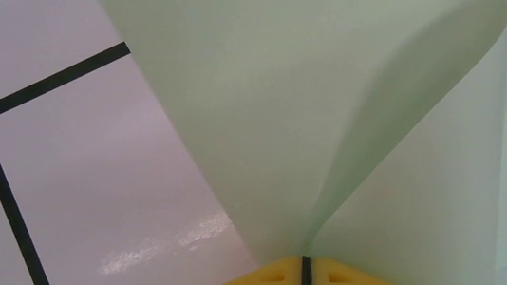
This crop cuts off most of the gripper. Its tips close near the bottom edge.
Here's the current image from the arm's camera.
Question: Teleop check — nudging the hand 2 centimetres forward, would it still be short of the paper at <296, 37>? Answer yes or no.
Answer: Yes

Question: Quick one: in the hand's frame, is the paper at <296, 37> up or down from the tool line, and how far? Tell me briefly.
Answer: Just 5.1 centimetres up.

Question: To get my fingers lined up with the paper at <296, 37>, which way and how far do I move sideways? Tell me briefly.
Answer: About 0.3 centimetres to the left.

